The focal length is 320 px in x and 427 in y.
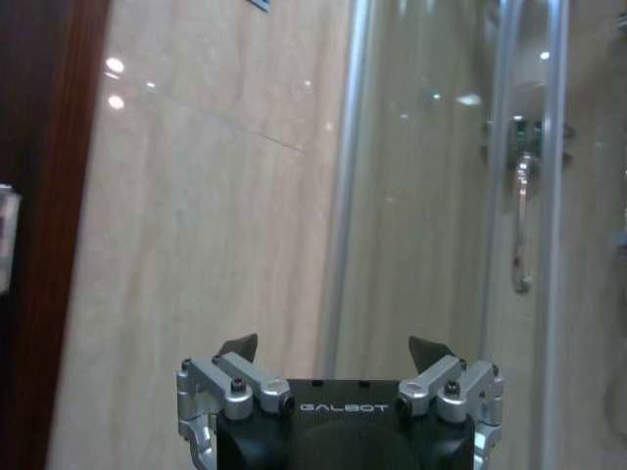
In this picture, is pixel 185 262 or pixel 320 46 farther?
pixel 320 46

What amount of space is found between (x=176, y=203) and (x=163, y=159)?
0.06 m

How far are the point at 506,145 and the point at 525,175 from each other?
5.2cm

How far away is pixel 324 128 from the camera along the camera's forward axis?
2.308ft

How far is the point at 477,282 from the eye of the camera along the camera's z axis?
50.6 cm

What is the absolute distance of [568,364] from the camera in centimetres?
41.1

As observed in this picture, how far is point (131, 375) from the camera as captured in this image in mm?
516

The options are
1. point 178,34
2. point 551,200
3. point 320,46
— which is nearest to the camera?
point 551,200

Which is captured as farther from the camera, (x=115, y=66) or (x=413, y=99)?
(x=413, y=99)

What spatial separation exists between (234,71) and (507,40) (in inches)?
18.52

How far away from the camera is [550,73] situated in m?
0.46

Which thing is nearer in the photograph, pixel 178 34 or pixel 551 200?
pixel 551 200

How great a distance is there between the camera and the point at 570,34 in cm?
45.3

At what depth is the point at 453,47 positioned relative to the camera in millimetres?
603

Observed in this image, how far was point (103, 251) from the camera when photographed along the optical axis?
495mm

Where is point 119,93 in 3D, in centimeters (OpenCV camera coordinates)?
(-31.0, -17.1, 50.3)

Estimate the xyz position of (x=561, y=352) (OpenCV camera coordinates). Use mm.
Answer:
(324, 114, 416)

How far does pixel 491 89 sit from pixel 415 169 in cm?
16.6

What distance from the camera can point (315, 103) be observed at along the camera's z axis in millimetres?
692

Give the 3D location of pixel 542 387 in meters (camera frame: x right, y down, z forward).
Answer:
(0.303, 0.150, 0.423)

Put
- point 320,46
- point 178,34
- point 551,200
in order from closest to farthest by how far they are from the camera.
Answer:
point 551,200, point 178,34, point 320,46

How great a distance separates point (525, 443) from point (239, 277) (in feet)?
1.60

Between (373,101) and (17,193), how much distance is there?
2.190ft
